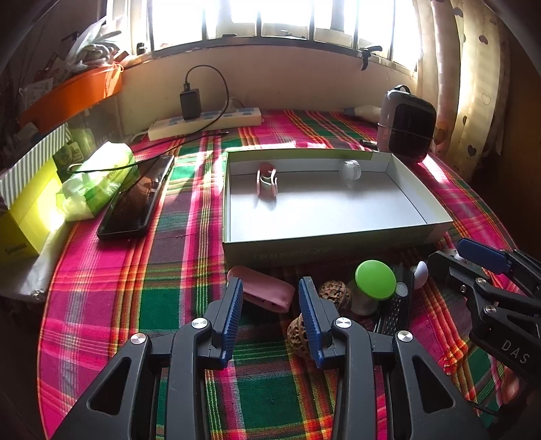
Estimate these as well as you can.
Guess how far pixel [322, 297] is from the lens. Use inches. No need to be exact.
I'd say 5 in.
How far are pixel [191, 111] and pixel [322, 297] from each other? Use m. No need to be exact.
It comes to 0.43 m.
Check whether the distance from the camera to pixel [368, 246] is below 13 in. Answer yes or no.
yes
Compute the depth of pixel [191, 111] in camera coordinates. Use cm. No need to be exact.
That's 37 cm.
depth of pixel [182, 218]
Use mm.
Approximately 208 mm.
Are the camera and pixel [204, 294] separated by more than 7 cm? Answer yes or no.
yes
